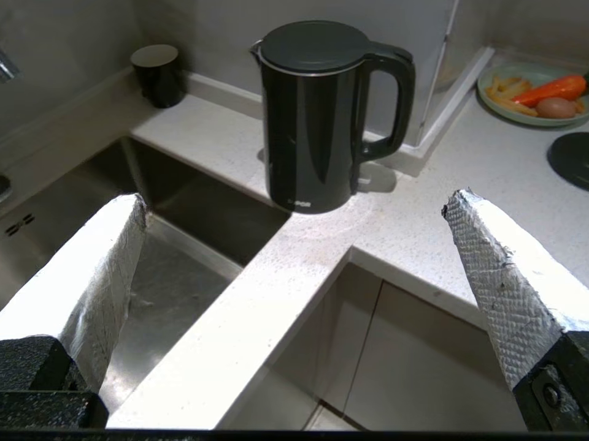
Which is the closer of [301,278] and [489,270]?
[489,270]

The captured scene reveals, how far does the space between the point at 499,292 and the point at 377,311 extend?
554 mm

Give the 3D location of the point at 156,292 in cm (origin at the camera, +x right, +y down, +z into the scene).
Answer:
(-26.9, 14.0, 75.1)

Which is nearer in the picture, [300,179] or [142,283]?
[300,179]

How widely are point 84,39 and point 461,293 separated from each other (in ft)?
2.51

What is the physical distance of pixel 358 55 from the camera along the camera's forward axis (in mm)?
460

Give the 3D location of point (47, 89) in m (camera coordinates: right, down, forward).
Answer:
(-0.452, -0.240, 0.692)

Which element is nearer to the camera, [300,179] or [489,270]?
[489,270]

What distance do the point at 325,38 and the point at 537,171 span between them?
16.11 inches

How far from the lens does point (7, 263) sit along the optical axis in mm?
650

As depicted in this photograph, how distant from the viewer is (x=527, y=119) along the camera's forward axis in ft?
2.38

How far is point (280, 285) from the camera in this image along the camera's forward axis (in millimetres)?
516

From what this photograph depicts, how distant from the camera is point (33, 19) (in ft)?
2.05

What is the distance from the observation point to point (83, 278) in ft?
0.27

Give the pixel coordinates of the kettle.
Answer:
(318,116)

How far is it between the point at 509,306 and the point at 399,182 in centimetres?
56.3

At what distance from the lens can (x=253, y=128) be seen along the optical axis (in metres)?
0.74

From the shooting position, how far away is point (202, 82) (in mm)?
788
